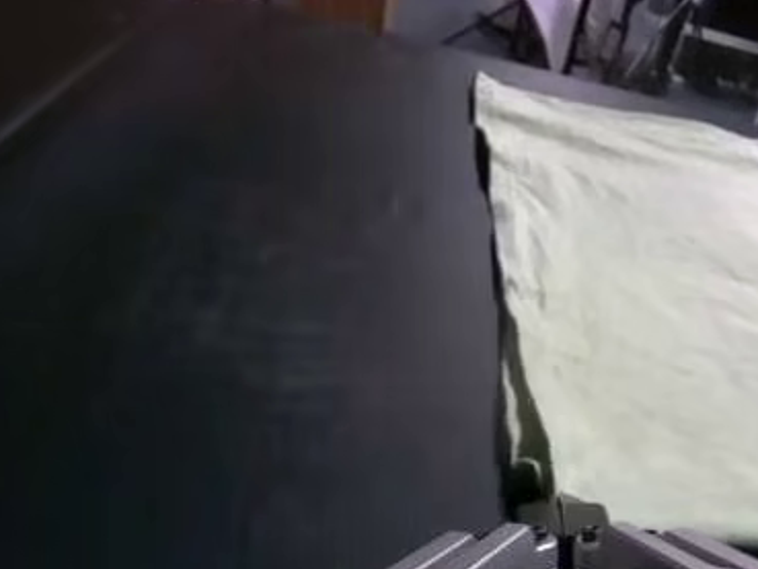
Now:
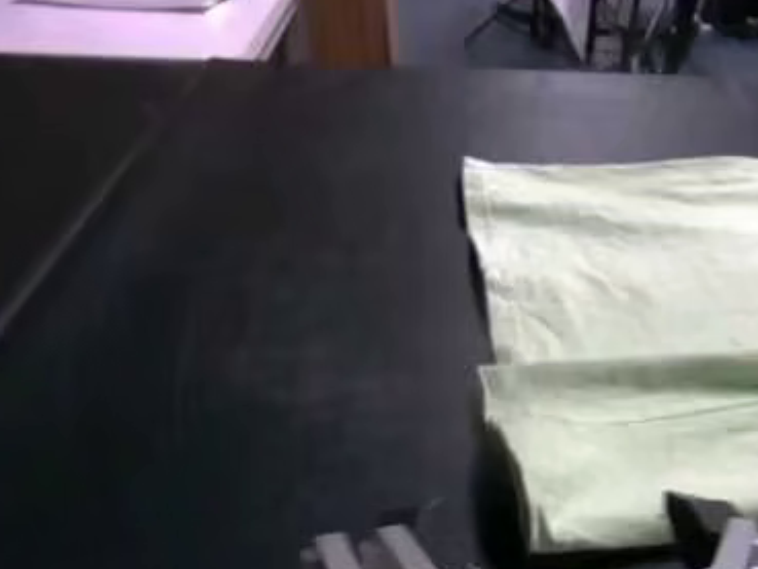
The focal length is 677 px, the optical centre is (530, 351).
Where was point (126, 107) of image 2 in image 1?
[91, 11]
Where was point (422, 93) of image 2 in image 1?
[433, 67]
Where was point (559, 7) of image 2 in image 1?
[543, 28]
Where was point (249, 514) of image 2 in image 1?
[208, 522]
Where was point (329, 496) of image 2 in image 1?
[314, 510]
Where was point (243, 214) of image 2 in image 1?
[224, 154]
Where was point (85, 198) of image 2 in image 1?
[27, 98]
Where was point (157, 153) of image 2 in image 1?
[124, 67]
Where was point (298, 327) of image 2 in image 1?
[284, 294]
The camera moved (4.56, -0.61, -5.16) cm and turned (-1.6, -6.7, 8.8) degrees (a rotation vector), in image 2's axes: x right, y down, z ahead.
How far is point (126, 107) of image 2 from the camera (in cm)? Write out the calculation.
In image 1: (91, 11)
Lens distortion: small
Without the rotation = (91, 11) rotated by (1.6, 6.7, -8.8) degrees = (147, 73)
Disparity in y = 73 − 107 = -34 px
Pixels from centre = 73 − 351 = -278 px
Depth = (focal length × move down − pixels from centre × move ahead) / disparity = (677 × (-0.61) − (-278) × (-5.16)) / (-34) = (-412.97 − 1434.48) / (-34) = -1847.45 / (-34) = 54.3 cm
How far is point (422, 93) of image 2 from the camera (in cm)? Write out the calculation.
In image 1: (433, 67)
Lens distortion: small
Without the rotation = (433, 67) rotated by (1.6, 6.7, -8.8) degrees = (468, 61)
Disparity in x = 468 − 422 = 46 px
Pixels from centre = 468 − 530 = -62 px
Depth = (focal length × move right − pixels from centre × move ahead) / disparity = (677 × 4.56 − (-62) × (-5.16)) / 46 = (3087.12 − 319.92) / 46 = 2767.2 / 46 = 60.2 cm
